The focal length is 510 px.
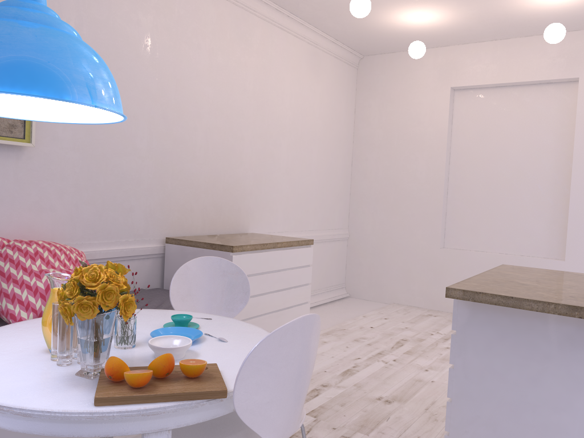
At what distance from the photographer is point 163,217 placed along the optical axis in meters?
3.77

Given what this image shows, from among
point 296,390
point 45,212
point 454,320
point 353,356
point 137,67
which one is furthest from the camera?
point 353,356

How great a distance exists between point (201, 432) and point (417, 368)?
2407mm

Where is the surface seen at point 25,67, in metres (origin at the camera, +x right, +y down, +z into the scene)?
(-0.67, -0.38, 1.26)

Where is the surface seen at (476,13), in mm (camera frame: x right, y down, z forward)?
(1670, -1861, 4577)

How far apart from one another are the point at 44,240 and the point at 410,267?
4020mm

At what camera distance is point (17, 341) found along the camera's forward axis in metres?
1.80

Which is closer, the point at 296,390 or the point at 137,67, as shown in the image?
the point at 296,390

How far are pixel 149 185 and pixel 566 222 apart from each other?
13.3ft

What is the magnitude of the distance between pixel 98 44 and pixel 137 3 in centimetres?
45

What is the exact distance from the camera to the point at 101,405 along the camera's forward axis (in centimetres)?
131

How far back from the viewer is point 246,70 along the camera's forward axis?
444 cm

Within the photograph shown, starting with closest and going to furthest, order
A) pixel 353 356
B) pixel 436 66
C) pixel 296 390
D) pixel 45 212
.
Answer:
pixel 296 390, pixel 45 212, pixel 353 356, pixel 436 66

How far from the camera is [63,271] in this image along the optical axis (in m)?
2.66

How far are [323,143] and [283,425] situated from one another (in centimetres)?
437

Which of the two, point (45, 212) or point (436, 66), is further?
point (436, 66)

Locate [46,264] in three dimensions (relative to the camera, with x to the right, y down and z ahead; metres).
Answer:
(-1.29, 0.24, 2.66)

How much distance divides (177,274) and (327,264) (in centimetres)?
340

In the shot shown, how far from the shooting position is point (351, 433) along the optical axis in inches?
102

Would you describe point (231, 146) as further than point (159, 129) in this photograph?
Yes

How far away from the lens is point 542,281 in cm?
248

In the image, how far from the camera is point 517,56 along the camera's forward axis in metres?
5.17

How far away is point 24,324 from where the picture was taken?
202 centimetres
